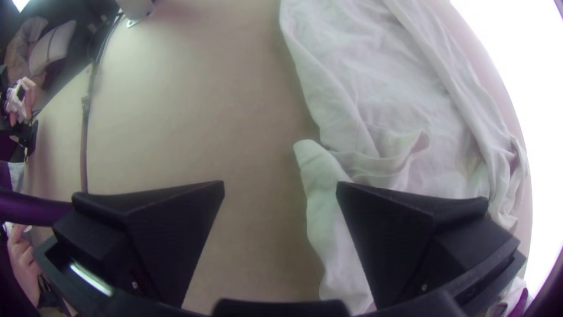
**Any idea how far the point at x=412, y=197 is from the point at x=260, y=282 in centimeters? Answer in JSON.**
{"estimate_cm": 14.7}

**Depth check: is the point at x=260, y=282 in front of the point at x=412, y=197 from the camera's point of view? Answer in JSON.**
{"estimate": false}

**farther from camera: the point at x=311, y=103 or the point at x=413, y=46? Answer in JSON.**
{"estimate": "point at x=413, y=46"}

